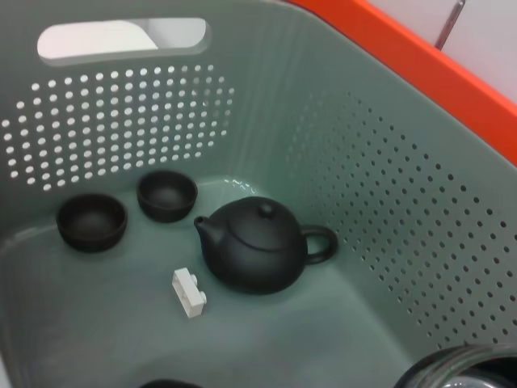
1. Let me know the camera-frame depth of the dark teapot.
about 14.1 inches
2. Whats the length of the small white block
about 1.5 inches
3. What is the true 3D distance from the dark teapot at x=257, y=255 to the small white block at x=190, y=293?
about 2.2 inches
